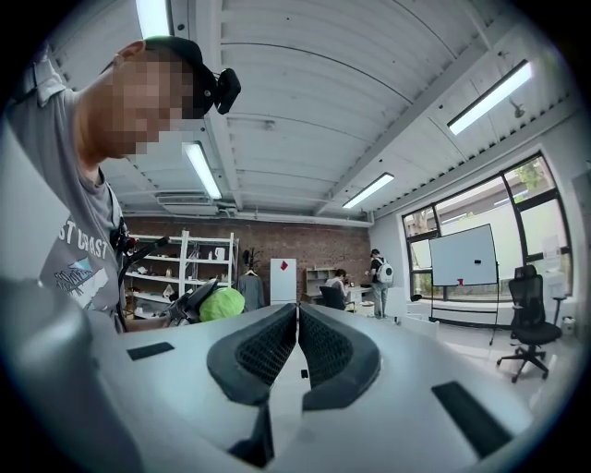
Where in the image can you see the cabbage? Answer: [222, 304]
